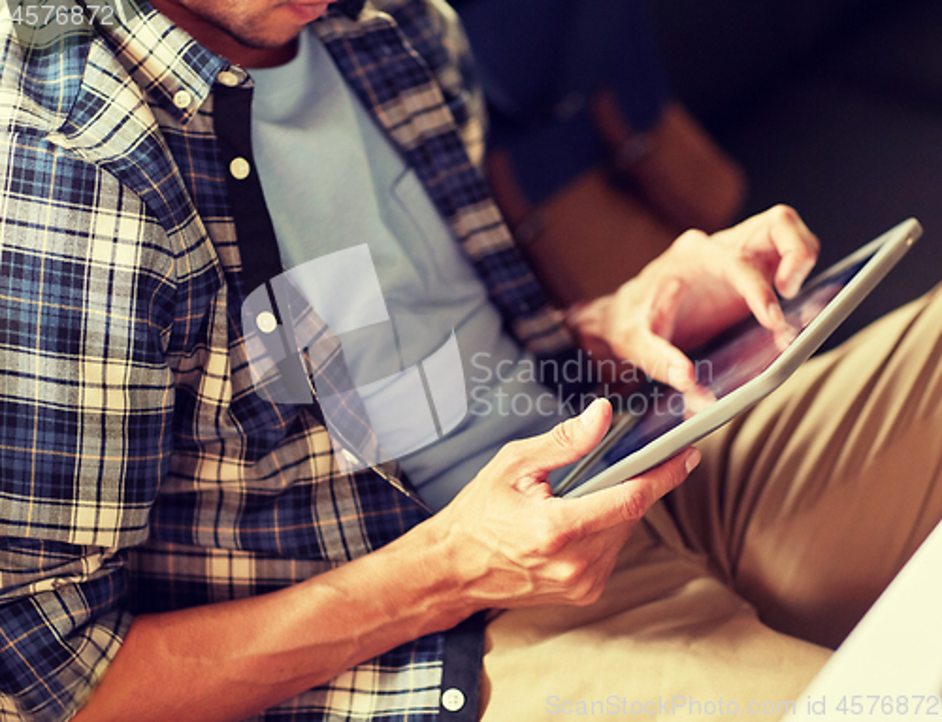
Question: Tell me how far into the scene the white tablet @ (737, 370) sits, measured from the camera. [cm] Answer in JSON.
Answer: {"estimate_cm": 54.6}

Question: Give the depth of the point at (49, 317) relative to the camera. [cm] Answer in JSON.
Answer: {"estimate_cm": 49.9}

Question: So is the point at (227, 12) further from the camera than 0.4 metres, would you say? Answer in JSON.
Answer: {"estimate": true}

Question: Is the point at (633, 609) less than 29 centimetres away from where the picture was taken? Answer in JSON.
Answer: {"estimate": false}

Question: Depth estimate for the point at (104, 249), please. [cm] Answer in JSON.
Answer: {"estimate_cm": 50.9}

